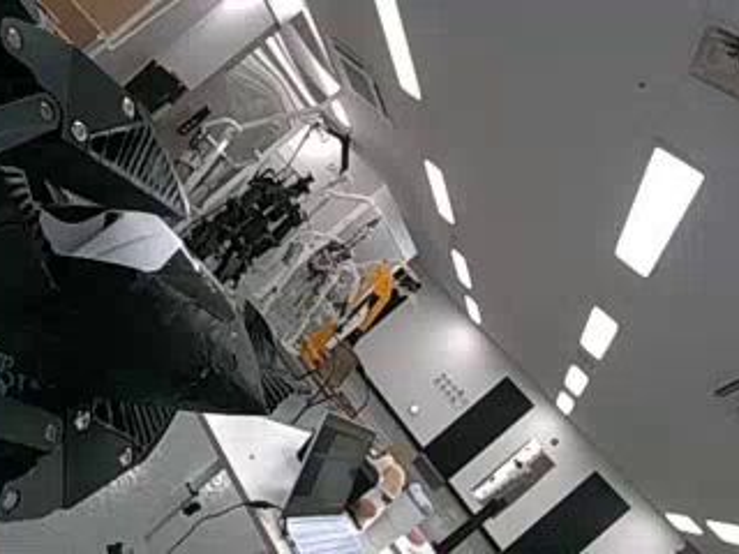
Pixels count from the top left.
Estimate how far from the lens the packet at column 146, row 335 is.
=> It's 5.8 inches away.
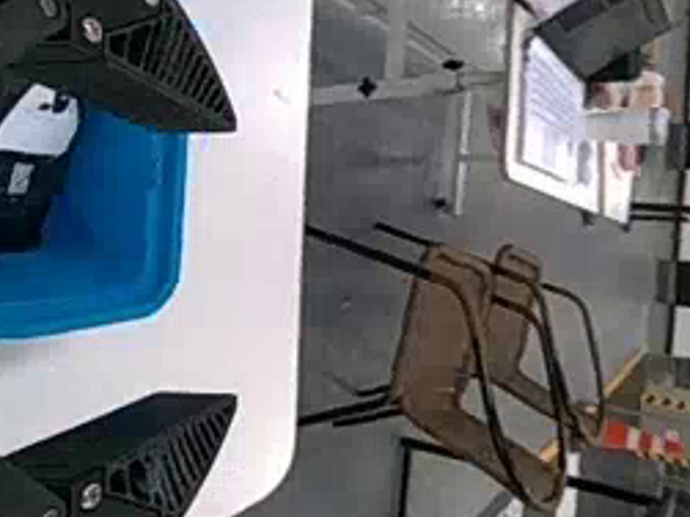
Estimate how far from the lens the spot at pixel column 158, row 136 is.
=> It's 12.3 inches away.
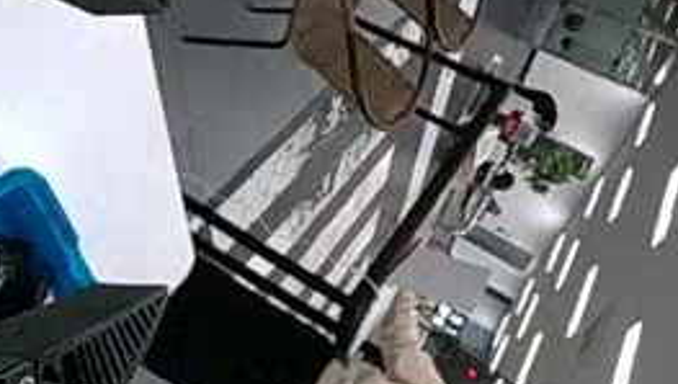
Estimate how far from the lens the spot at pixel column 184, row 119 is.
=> It's 81.4 inches away.
